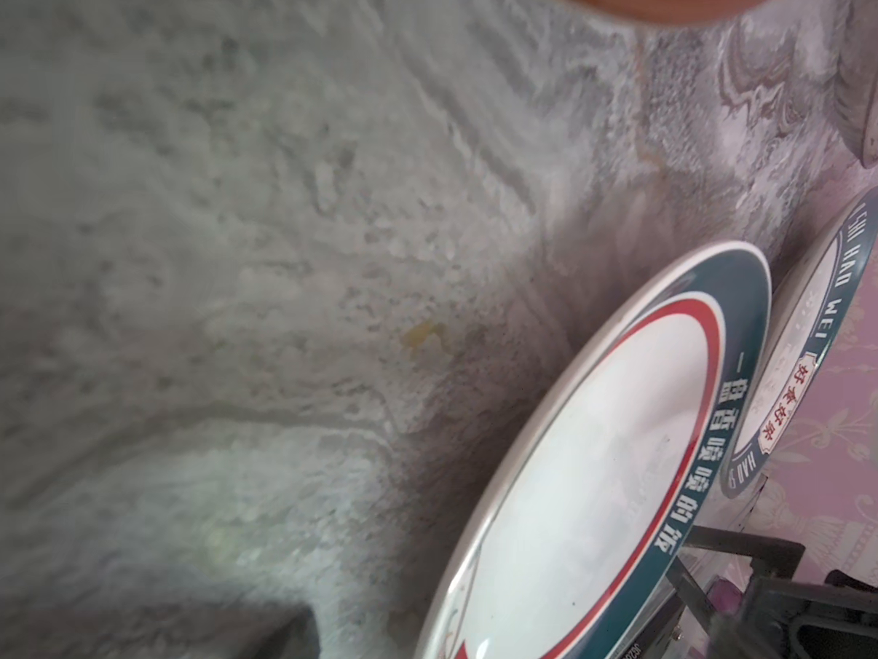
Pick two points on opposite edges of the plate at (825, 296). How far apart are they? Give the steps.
Physical span ≈ 16.7 cm
Edge pixels: (731, 496), (854, 199)
Apparent span = √((854 − 731)² + (496 − 199)²) = 321 px
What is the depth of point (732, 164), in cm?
15.6
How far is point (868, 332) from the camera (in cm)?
47.3
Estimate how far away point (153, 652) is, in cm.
7.4
